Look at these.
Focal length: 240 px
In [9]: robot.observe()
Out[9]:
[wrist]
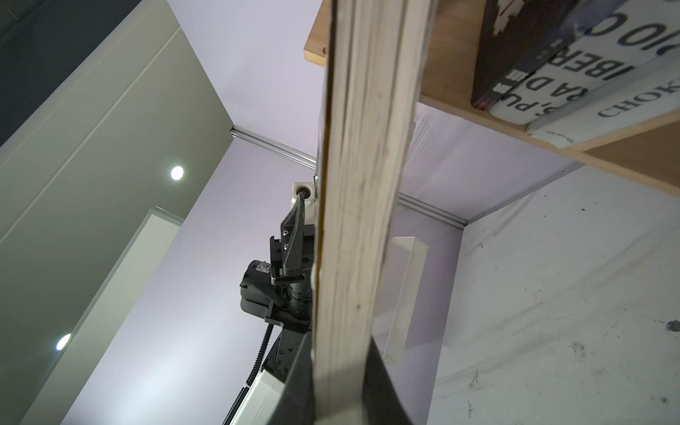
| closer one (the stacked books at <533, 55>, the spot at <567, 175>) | the stacked books at <533, 55> |
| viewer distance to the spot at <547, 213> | 499 millimeters |
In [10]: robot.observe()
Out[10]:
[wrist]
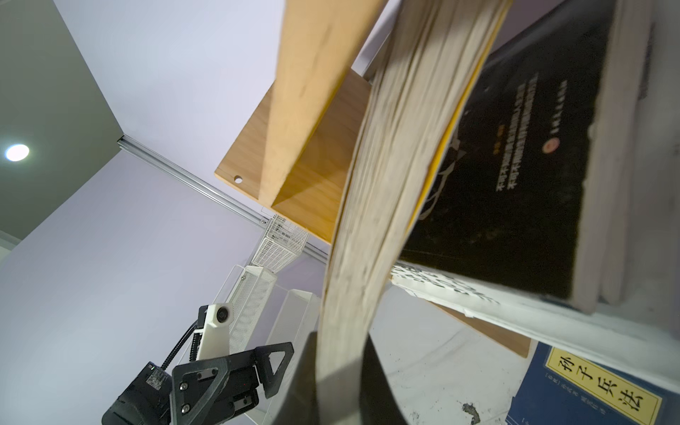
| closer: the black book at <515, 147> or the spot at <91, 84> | the black book at <515, 147> |
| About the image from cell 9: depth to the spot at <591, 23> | 128 millimeters |
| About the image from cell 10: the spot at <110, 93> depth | 612 millimeters |
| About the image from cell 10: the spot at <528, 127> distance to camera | 142 millimeters |
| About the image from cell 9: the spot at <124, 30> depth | 1422 millimeters |
